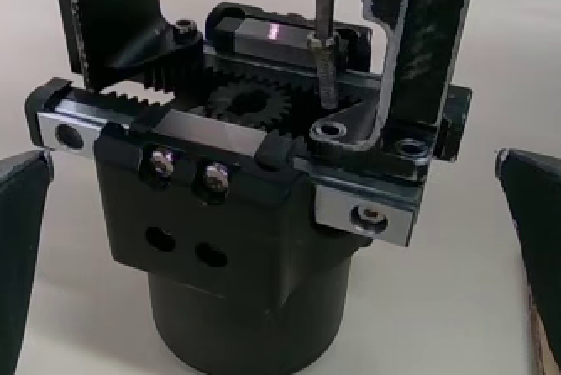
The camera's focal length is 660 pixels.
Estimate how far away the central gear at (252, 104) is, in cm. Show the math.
True size: about 1.7 cm
Opposite edges: (209, 96), (288, 112)
Size in the image = sqrt((288 - 209)^2 + (112 - 96)^2) = 81 px
Depth = focal length * true size / size in the image = 660 * 1.7 / 81 = 13.9 cm
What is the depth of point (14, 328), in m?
0.084
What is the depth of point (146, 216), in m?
0.117
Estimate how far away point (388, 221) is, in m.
0.106
